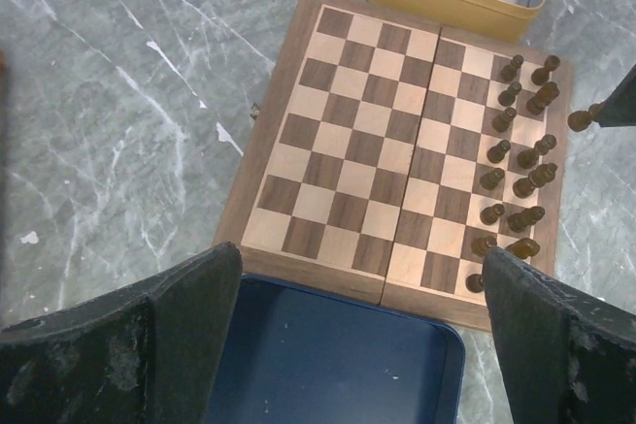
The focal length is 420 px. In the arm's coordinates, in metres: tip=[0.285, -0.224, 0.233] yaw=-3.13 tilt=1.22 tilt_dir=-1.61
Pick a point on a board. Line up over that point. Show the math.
Board: at (355, 152)
Spot straight below the gripper: (340, 303)
Error right in the image ≈ 0.009 m
Error up in the image ≈ 0.132 m
Image right, in the arm's axes = (cos(yaw), sin(yaw)) = (cos(-3.13), sin(-3.13)) = (-1.000, -0.012)
Image up, in the arm's axes = (-sin(yaw), cos(yaw)) = (0.012, -1.000)
Move = error right × image right + error up × image up = 0.009 × (-1.000, -0.012) + 0.132 × (0.012, -1.000) = (-0.007, -0.132) m
Target = tip + move = (0.285, -0.224) + (-0.007, -0.132) = (0.278, -0.356) m
Length of the move = √((-0.007)² + (-0.132)²) = 0.132 m
Lined up before moving (within 0.02 m)? 0.132 ≥ 0.02, so no
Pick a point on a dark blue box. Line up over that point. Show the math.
Dark blue box: at (336, 366)
Spot straight below the gripper: (340, 303)
Error right in the image ≈ -0.001 m
Error up in the image ≈ -0.048 m
Image right, in the arm's axes = (cos(yaw), sin(yaw)) = (cos(-3.13), sin(-3.13)) = (-1.000, -0.012)
Image up, in the arm's axes = (-sin(yaw), cos(yaw)) = (0.012, -1.000)
Move = error right × image right + error up × image up = -0.001 × (-1.000, -0.012) + (-0.048) × (0.012, -1.000) = (0.000, 0.048) m
Target = tip + move = (0.285, -0.224) + (0.000, 0.048) = (0.285, -0.176) m
Length of the move = √(0.000² + 0.048²) = 0.048 m
Lined up before moving (within 0.02 m)? 0.048 ≥ 0.02, so no
